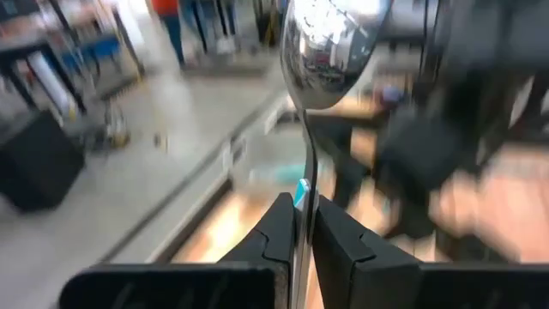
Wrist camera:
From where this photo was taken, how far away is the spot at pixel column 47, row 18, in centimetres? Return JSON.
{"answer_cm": 259.2}
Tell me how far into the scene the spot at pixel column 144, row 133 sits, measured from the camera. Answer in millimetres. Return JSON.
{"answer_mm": 2794}
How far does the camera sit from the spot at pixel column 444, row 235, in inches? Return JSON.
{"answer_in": 8.7}
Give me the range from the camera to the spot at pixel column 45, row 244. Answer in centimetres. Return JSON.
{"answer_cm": 173.8}
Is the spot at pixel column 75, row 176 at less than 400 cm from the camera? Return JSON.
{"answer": true}
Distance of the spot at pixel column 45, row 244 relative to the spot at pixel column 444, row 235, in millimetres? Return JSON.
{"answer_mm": 2259}
